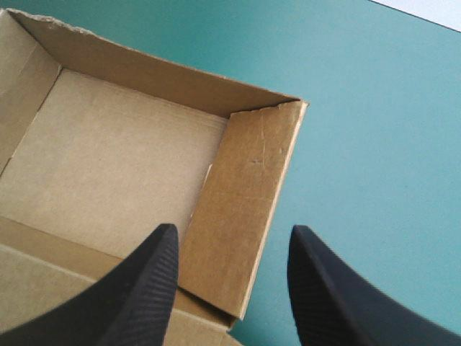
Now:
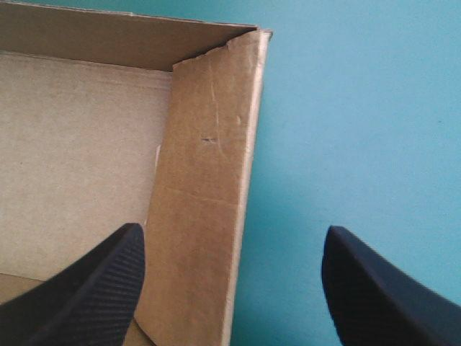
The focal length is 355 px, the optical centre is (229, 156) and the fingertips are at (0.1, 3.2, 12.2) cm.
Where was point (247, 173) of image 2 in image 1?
[281, 182]
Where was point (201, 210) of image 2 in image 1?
[243, 204]
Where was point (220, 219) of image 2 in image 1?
[259, 208]
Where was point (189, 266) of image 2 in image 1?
[228, 239]
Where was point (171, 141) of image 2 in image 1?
[222, 162]
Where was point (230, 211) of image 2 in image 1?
[267, 203]
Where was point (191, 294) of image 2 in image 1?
[229, 255]
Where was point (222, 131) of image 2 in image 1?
[267, 156]
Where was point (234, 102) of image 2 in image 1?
[278, 140]
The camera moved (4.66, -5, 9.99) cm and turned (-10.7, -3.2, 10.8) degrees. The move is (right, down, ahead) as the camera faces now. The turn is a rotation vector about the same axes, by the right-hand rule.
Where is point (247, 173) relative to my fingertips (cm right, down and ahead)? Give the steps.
Match in image 1: (281, 182)
Lens distortion: small
Without the rotation = (281, 182) rotated by (10.7, 3.2, -10.8) degrees = (300, 103)
Parallax in y = 103 - 173 = -70 px
Pixels from centre = 103 - 156 = -53 px
Depth = (focal length * move down - pixels from centre * move ahead) / parallax = (355 * (-5) - (-53) * 9.99) / (-70) = (-1775 - (-529.47)) / (-70) = -1245.53 / (-70) = 17.8 cm
Right of the camera = (x - centre x) * depth / focal length = (247 - 229) * 17.8 / 355 = 0.9 cm
Down from the camera = (y - centre y) * depth / focal length = (173 - 156) * 17.8 / 355 = 0.9 cm
From the fingertips = (right, down, depth) - fingertips = (0.9, 0.9, 17.8) - (0.1, 3.2, 12.2) = (0.8, -2.3, 5.6) cm
Between the fingers? no
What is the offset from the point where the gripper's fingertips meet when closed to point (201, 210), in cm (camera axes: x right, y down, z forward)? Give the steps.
Match in image 1: (243, 204)
Lens distortion: small
Without the rotation = (243, 204) rotated by (10.7, 3.2, -10.8) degrees = (265, 133)
Parallax in y = 133 - 210 = -77 px
Pixels from centre = 133 - 156 = -23 px
Depth = (focal length * move down - pixels from centre * move ahead) / parallax = (355 * (-5) - (-23) * 9.99) / (-77) = (-1775 - (-229.77)) / (-77) = -1545.23 / (-77) = 20.1 cm
Right of the camera = (x - centre x) * depth / focal length = (201 - 229) * 20.1 / 355 = -1.6 cm
Down from the camera = (y - centre y) * depth / focal length = (210 - 156) * 20.1 / 355 = 3.1 cm
From the fingertips = (right, down, depth) - fingertips = (-1.6, 3.1, 20.1) - (0.1, 3.2, 12.2) = (-1.7, -0.1, 7.9) cm
Between the fingers? no
